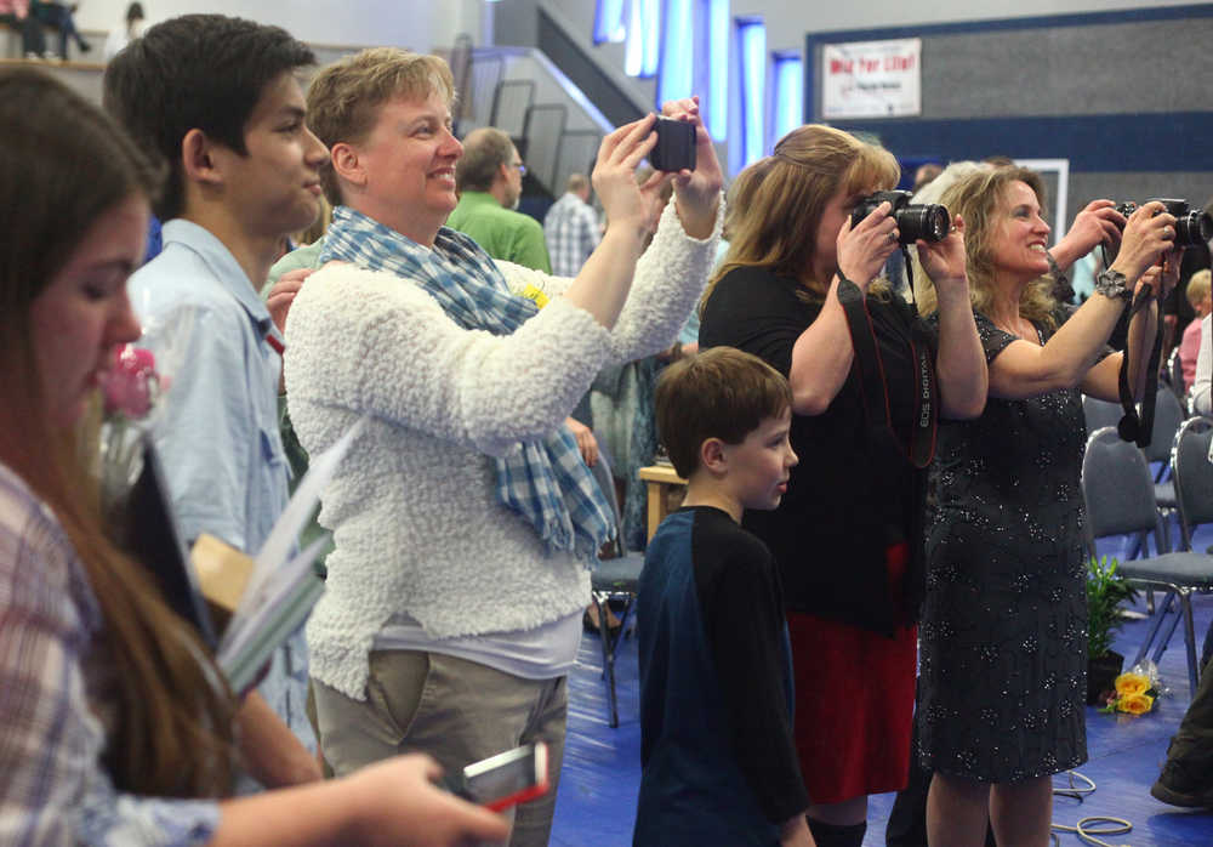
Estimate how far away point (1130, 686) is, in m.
4.371
